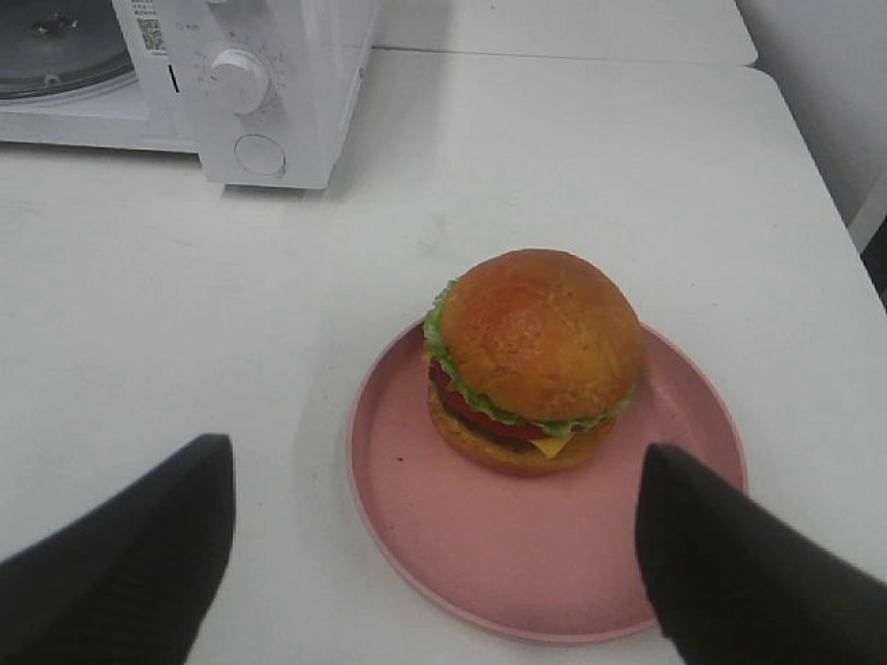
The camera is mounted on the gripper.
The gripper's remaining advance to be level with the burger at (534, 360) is 197 mm.
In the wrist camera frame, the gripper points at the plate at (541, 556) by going down.
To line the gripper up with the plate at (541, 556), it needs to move 52 mm to the right.
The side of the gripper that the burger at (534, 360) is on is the right.
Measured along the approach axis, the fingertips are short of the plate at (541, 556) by 176 mm.
